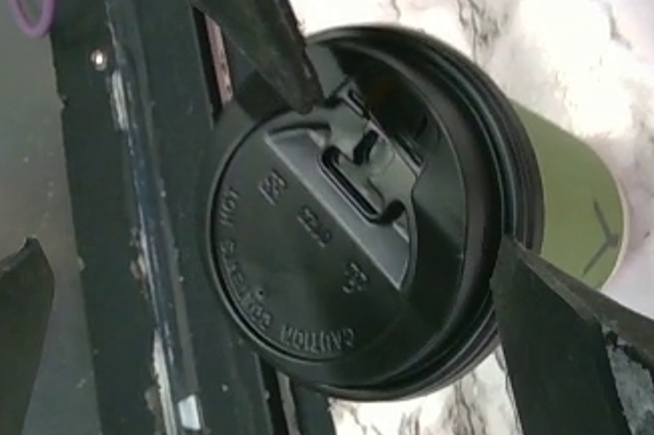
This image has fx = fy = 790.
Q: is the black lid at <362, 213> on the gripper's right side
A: yes
